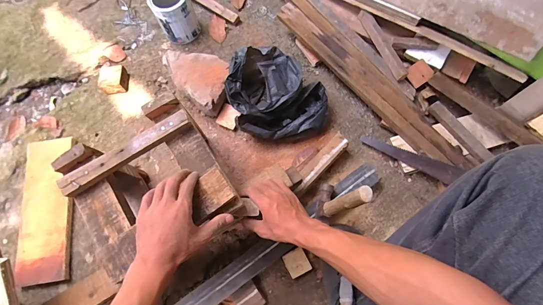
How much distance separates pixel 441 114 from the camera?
741 millimetres

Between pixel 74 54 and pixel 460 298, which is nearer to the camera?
pixel 460 298

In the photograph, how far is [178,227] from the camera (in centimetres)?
41.7

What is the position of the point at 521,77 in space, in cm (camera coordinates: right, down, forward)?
(59.8, -18.0, 70.6)

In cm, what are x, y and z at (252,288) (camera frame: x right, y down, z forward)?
(-4.3, 31.3, 67.8)

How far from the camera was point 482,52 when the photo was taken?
0.73 metres

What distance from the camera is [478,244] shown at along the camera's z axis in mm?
308

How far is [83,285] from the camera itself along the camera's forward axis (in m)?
0.56

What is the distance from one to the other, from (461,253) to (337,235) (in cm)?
15.1

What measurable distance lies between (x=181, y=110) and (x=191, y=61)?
321mm

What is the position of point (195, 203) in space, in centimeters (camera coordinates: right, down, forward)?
(-12.3, 8.2, 47.7)

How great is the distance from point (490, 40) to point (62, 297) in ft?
3.55

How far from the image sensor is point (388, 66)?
788 millimetres

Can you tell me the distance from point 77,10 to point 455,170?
3.883 ft

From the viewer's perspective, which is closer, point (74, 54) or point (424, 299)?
point (424, 299)

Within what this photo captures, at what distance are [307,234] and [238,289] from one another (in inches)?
12.41

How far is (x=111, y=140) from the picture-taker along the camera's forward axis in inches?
31.28

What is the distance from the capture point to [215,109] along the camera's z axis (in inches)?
30.45

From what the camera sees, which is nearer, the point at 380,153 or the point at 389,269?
the point at 389,269

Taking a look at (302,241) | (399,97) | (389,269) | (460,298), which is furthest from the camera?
(399,97)

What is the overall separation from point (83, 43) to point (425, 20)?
0.99 m

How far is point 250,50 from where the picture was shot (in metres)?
0.75

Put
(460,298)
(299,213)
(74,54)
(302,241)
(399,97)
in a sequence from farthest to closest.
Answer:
(74,54), (399,97), (299,213), (302,241), (460,298)
